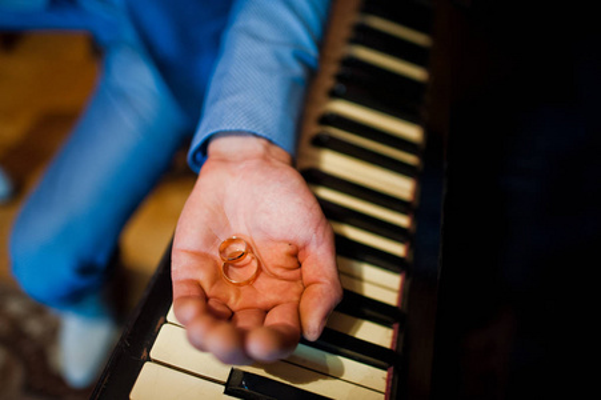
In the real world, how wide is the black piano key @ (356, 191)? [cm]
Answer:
1
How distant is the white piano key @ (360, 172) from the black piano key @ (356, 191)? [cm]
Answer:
2
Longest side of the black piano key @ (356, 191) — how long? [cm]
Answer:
10
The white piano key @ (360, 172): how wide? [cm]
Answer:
2
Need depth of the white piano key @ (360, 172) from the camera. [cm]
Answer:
43
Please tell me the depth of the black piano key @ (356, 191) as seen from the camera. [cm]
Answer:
42
